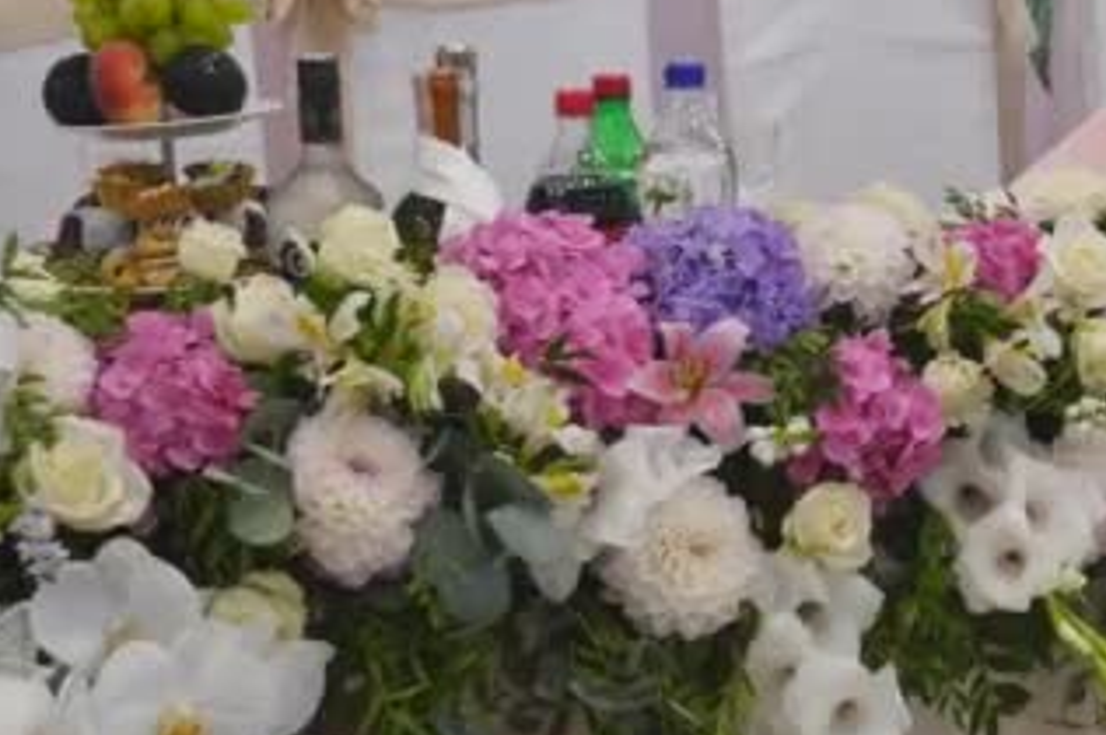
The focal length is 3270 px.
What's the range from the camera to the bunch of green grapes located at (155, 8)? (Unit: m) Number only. 3.29
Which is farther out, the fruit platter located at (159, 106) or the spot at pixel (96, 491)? fruit platter located at (159, 106)
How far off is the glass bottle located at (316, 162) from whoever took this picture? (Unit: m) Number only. 3.30
